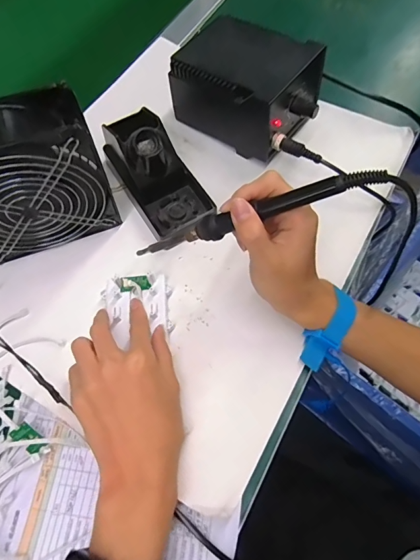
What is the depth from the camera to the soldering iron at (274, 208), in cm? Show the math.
Opposite edges: (138, 251), (386, 177)
Physical size parallel to the image plane: about 20.4 cm
Size in the image = sqrt((386 - 138)^2 + (251 - 177)^2) = 259 px
Focal length: about 380 px
Distance = focal length * physical size / size in the image = 380 * 20.4 / 259 = 29.9 cm
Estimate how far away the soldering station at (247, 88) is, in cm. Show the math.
Opposite edges: (170, 67), (317, 111)
Physical size parallel to the image plane: about 18.4 cm
Size in the image = sqrt((317 - 170)^2 + (111 - 67)^2) = 153 px
Distance = focal length * physical size / size in the image = 380 * 18.4 / 153 = 45.7 cm
